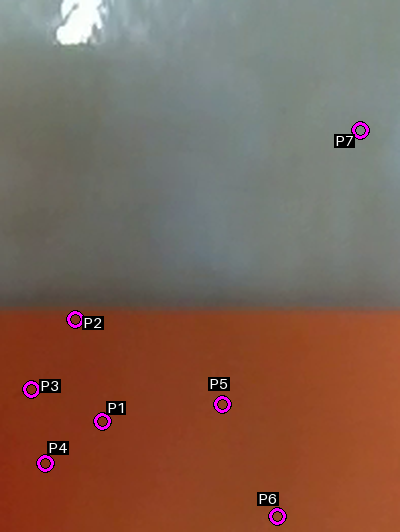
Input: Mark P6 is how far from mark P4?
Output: Approximately 1.1 inches
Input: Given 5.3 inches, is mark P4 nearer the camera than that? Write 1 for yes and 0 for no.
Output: 1
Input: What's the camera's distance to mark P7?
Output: Approximately 3.3 inches
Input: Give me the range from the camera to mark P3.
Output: Approximately 3.6 inches
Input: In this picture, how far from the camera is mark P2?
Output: Approximately 3.6 inches
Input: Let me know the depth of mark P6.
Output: Approximately 3.3 inches
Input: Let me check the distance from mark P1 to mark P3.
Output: Approximately 0.4 inches
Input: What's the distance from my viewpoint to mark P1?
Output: Approximately 3.5 inches
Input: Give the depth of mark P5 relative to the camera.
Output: Approximately 3.4 inches
